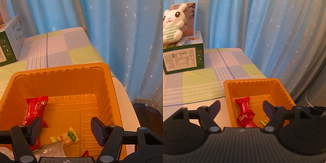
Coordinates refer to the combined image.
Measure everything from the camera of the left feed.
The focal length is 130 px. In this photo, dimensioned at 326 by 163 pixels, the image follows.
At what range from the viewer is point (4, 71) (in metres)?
0.418

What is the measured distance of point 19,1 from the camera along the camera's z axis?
0.525 meters

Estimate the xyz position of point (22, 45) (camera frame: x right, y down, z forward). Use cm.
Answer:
(-25.4, -15.9, 54.1)

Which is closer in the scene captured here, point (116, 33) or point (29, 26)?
point (29, 26)

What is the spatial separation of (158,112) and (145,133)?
122.4 cm

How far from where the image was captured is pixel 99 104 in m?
0.275

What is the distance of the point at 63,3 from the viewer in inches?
24.24

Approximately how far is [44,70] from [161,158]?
26.8cm

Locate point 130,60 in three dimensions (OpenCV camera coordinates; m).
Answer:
(0.291, -0.122, 0.759)

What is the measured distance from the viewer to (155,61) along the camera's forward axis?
804 mm

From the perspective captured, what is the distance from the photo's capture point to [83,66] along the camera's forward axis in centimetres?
28.2

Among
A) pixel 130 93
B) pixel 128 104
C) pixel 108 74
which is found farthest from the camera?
pixel 130 93

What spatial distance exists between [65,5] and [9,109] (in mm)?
592

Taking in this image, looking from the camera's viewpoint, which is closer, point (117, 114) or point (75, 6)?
point (117, 114)

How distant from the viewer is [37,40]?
570 millimetres

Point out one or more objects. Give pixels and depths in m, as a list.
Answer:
- tray (108, 77): 0.252 m

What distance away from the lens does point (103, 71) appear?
268 mm

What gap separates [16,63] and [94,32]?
44.9 centimetres
